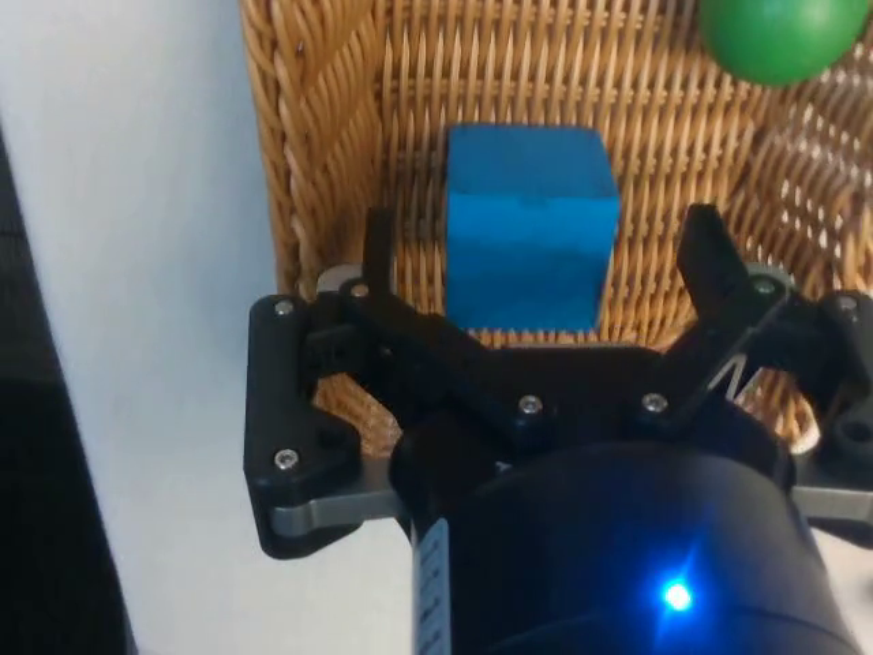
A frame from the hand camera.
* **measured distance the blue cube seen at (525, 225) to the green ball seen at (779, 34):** 8.2 cm.
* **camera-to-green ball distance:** 21.9 cm.
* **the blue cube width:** 4.9 cm.
